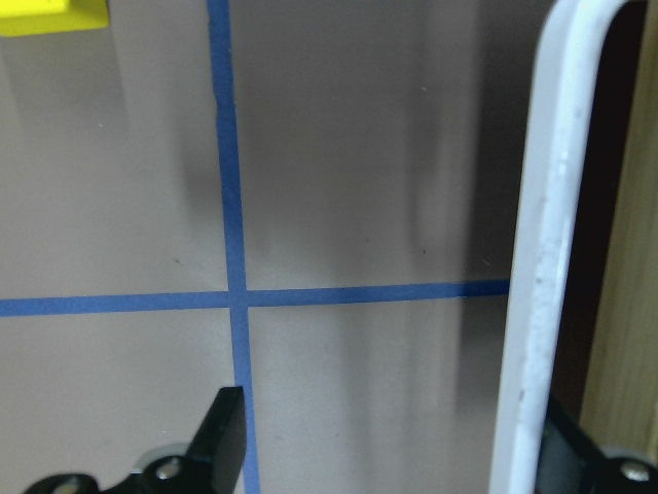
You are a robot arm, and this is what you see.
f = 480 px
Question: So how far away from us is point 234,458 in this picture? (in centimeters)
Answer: The depth is 13.0 cm.

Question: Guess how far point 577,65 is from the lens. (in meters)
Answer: Point 577,65 sits about 0.121 m away.

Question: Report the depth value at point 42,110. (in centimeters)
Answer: It's about 23.3 cm away.

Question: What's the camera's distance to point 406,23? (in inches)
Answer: Approximately 9.5 in.

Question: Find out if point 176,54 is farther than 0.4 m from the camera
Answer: No.

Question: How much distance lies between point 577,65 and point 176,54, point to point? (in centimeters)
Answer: Best guess: 18.4 cm.

